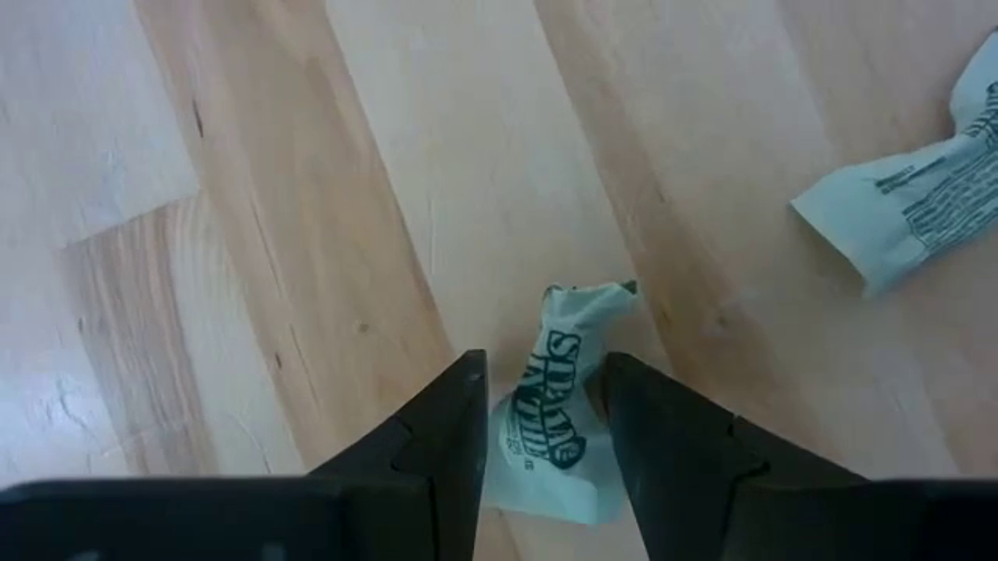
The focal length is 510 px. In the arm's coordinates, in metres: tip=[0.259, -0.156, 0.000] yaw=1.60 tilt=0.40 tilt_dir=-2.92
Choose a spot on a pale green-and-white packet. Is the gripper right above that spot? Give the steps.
Pale green-and-white packet: pixel (909, 203)
Going straight down, the gripper lands at: (549, 373)
Offset right in the picture ≈ 0.067 m
Offset up in the picture ≈ 0.034 m
Picture right, in the arm's axes = (cos(yaw), sin(yaw)) = (cos(1.60), sin(1.60)) = (-0.029, 1.000)
Picture up, in the arm's axes = (-sin(yaw), cos(yaw)) = (-1.000, -0.029)
Move = offset right * picture right + offset up * picture up = 0.067 * (-0.029, 1.000) + 0.034 * (-1.000, -0.029) = (-0.036, 0.066) m
Goal = tip + move = (0.259, -0.156) + (-0.036, 0.066) = (0.223, -0.090) m
Length of the move = sqrt((-0.036)^2 + 0.066^2) = 0.075 m
Lined up (within 0.02 m)? 0.075 >= 0.02, so no
